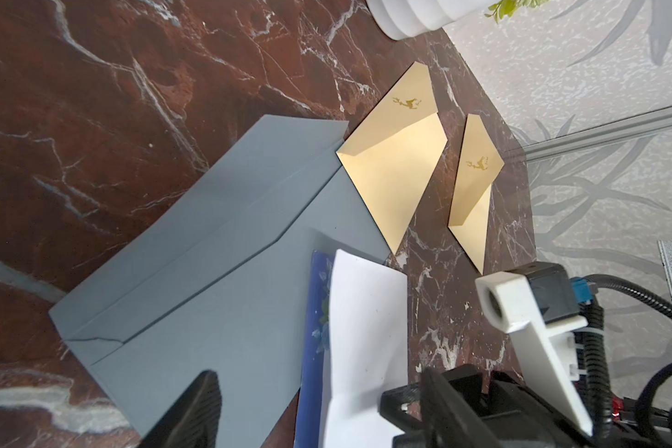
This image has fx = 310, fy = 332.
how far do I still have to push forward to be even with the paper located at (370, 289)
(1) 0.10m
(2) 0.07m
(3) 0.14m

3

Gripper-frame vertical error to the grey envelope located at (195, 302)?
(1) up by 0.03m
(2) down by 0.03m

2

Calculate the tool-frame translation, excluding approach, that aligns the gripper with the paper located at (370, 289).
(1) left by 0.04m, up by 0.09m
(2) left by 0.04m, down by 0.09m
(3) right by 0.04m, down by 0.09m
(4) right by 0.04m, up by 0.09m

3

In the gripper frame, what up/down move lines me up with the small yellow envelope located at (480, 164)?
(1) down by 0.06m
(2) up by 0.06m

1

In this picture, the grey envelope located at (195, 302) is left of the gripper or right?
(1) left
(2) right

1

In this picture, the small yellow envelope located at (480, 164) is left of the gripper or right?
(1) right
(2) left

1

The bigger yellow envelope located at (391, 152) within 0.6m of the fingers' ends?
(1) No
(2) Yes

2

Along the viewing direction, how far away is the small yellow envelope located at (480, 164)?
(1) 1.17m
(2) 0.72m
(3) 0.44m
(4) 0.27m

3

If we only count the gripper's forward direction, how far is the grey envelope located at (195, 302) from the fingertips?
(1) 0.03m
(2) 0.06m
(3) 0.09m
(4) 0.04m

2

